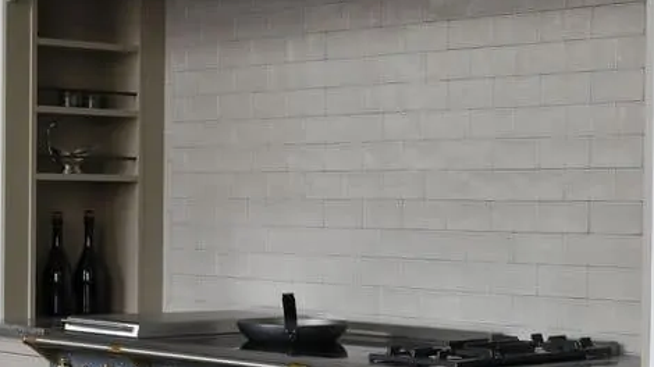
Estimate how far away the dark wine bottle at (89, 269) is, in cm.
606.2
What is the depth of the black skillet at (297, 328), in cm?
474.2
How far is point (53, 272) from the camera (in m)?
5.98
